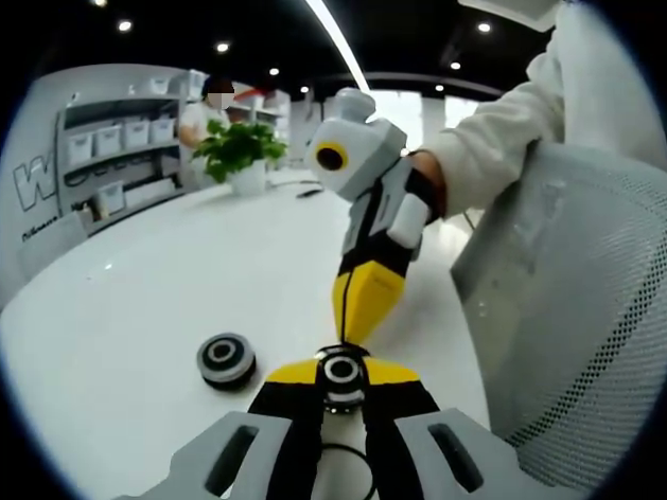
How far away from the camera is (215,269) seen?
0.269m

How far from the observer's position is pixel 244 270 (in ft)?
0.868

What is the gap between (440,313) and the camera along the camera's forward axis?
0.605 ft

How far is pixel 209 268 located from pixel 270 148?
1.955 feet

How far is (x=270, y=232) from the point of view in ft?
1.279

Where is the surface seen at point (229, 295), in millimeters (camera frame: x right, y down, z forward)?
(-110, 47, 218)

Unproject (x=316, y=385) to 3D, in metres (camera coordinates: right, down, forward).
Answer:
(-0.007, 0.055, 0.081)

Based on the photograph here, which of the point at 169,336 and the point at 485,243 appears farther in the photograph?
the point at 485,243

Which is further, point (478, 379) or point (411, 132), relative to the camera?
point (411, 132)

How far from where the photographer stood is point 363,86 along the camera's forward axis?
12.887ft

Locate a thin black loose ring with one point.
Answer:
(348, 470)

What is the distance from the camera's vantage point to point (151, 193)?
5.863 feet

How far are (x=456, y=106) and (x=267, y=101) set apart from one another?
4.148 metres

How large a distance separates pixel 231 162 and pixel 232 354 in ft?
2.398

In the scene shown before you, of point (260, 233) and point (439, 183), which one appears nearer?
point (439, 183)

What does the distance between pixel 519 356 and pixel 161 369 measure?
285 mm

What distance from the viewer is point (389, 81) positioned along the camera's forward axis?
3.997 m

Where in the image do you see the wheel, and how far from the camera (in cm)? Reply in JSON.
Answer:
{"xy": [341, 369], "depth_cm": 11.4}

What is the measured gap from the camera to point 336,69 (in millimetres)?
3596
